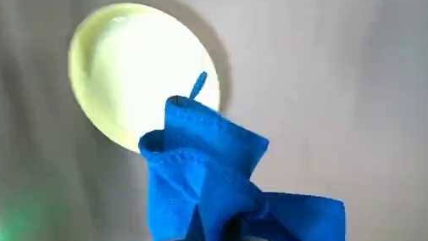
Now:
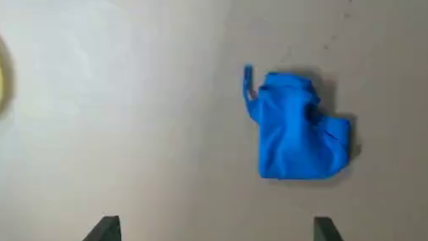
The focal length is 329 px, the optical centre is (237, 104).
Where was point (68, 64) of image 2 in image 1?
[322, 32]
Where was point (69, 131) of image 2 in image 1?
[318, 122]
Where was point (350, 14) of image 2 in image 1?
out of view
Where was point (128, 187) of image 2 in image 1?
[397, 179]
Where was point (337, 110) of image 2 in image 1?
out of view
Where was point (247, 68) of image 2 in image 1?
out of view
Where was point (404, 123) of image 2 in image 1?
out of view
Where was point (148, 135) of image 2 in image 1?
out of view
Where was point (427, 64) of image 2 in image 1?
out of view
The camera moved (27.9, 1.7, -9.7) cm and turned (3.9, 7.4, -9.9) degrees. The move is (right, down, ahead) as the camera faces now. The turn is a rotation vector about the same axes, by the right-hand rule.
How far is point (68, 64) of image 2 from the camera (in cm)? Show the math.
Same point in image 1: (322, 32)
Lens distortion: small
Corrected for the turn = (322, 32) rotated by (-3.9, -7.4, 9.9) degrees = (286, 68)
Shift in x = 286 − 68 = 218 px
Pixels from centre = 286 − 237 = 49 px
Depth = (focal length × move right − pixels from centre × move ahead) ÷ shift = (329 × 27.9 − 49 × (-9.7)) ÷ 218 = (9179.1 − (-475.3)) ÷ 218 = 9654.4 ÷ 218 = 44.3 cm
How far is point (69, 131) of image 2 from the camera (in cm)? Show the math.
Same point in image 1: (318, 122)
Lens distortion: small
Corrected for the turn = (318, 122) rotated by (-3.9, -7.4, 9.9) degrees = (269, 154)
Shift in x = 269 − 69 = 200 px
Pixels from centre = 269 − 237 = 32 px
Depth = (focal length × move right − pixels from centre × move ahead) ÷ shift = (329 × 27.9 − 32 × (-9.7)) ÷ 200 = (9179.1 − (-310.4)) ÷ 200 = 9489.5 ÷ 200 = 47.4 cm
